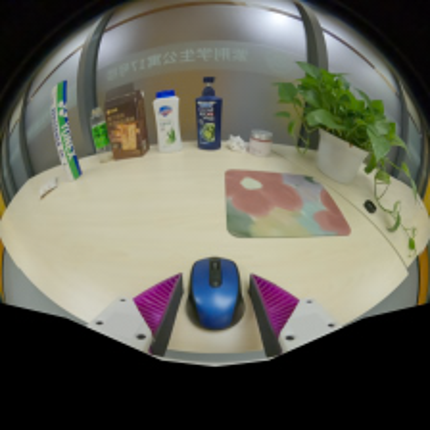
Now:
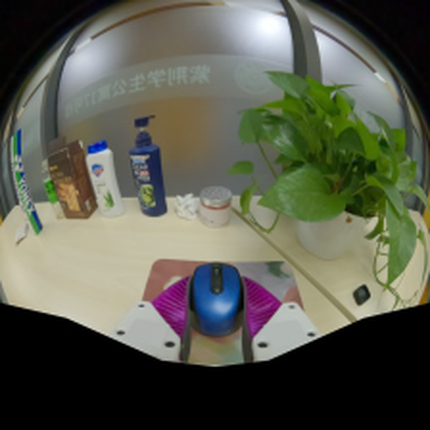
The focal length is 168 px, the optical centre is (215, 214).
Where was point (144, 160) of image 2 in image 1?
[212, 105]
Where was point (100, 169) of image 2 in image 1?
[168, 110]
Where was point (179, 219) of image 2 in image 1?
[232, 152]
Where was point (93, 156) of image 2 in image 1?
[161, 100]
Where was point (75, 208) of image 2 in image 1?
[131, 146]
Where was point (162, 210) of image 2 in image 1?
[217, 145]
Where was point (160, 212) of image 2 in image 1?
[216, 147]
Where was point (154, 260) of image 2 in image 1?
[224, 171]
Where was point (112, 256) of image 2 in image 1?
[184, 171]
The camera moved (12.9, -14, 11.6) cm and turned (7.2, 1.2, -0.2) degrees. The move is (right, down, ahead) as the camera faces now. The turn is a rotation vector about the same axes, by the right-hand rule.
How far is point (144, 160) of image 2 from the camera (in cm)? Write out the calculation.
Match in image 1: (212, 105)
Lens distortion: too large to triangulate
Depth by eye ≈ 31.5 cm
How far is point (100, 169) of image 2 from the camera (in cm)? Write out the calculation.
Match in image 1: (168, 110)
Lens distortion: too large to triangulate
Depth by eye ≈ 31.7 cm
